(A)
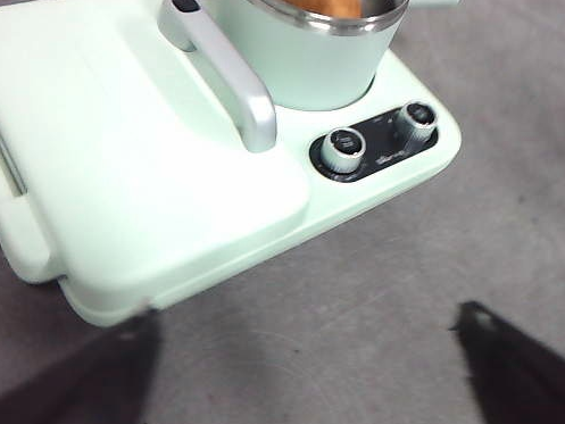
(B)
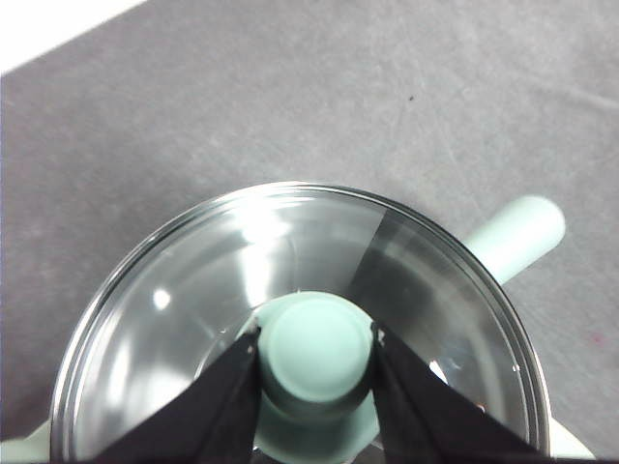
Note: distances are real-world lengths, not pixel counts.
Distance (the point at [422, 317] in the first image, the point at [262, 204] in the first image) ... 17cm.
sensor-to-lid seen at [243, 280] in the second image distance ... 18cm.
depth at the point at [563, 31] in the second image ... 49cm.
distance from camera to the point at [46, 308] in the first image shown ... 37cm.
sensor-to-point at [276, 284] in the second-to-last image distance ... 41cm.
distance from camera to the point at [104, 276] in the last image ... 32cm.
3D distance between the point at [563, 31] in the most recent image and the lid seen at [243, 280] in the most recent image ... 50cm.
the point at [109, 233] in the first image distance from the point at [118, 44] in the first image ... 16cm.
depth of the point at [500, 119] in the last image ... 42cm.
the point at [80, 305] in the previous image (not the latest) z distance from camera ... 32cm.
